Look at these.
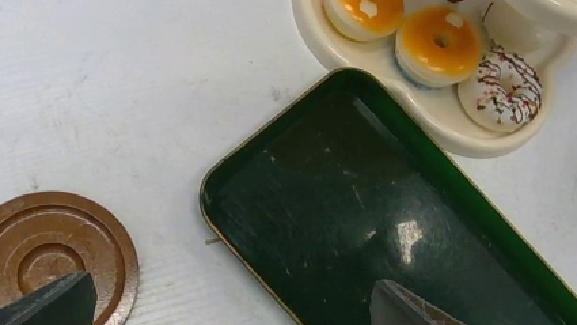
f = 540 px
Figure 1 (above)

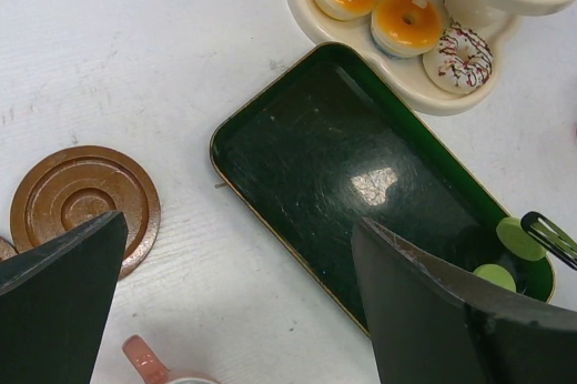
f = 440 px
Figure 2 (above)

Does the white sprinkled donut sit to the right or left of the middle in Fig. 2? right
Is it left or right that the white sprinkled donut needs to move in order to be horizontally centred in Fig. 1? left
